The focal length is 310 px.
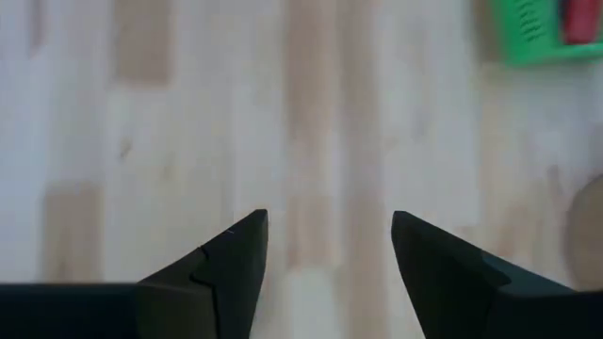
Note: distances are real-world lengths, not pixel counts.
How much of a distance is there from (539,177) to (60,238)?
0.407m

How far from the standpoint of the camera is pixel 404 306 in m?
0.257

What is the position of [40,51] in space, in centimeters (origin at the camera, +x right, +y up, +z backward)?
(-19.5, 8.9, -22.6)

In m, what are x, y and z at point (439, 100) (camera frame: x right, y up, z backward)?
(0.124, 0.064, -0.275)

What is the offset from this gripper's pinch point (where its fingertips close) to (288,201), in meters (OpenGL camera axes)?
(-0.021, -0.007, -0.139)

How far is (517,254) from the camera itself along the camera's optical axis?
0.910ft

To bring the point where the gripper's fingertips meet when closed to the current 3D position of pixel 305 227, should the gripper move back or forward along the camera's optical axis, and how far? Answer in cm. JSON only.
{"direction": "forward", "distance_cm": 14.0}

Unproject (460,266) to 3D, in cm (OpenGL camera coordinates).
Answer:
(3.5, -2.1, -6.7)

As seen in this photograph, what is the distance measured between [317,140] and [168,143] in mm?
117

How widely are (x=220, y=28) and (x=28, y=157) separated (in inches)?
6.75

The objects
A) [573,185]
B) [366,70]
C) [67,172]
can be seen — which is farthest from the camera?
[573,185]

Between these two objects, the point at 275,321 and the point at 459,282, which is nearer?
the point at 459,282

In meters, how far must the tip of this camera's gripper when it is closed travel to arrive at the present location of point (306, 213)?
0.142

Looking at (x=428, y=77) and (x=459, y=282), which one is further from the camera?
(x=428, y=77)

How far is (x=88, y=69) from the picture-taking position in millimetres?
230

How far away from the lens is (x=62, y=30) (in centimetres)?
22.9

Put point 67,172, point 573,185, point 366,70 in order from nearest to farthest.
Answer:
point 67,172
point 366,70
point 573,185

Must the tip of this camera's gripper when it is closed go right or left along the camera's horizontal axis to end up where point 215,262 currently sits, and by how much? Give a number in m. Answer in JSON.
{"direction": "left", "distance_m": 0.030}

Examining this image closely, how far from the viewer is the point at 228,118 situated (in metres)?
0.245

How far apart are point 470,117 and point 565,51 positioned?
3.34 inches

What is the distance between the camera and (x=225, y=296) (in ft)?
0.217

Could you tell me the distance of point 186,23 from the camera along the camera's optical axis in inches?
9.60

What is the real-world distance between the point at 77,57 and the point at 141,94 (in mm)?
53

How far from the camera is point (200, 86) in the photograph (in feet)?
0.796

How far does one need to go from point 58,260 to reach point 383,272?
24.8 centimetres

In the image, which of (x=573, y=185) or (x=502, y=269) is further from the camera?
(x=573, y=185)

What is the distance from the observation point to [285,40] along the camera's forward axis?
25.6cm
